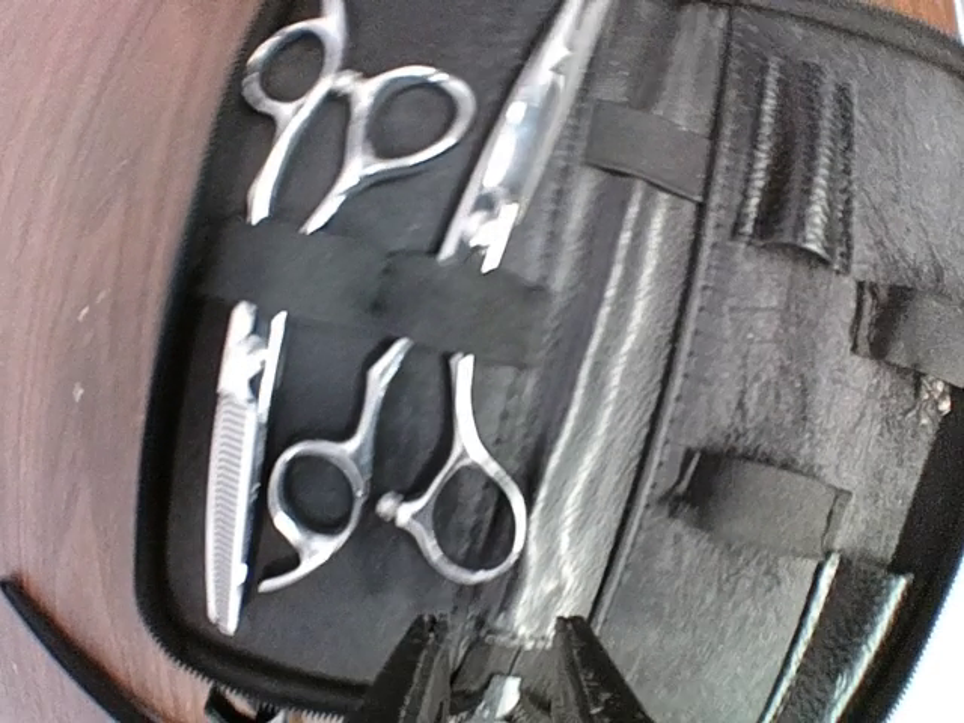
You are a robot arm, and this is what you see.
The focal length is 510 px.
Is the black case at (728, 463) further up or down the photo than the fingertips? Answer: up
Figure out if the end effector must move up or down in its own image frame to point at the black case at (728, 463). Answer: up
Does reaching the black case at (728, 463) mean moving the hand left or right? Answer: right
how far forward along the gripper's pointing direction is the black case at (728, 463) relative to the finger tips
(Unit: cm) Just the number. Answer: 2.2
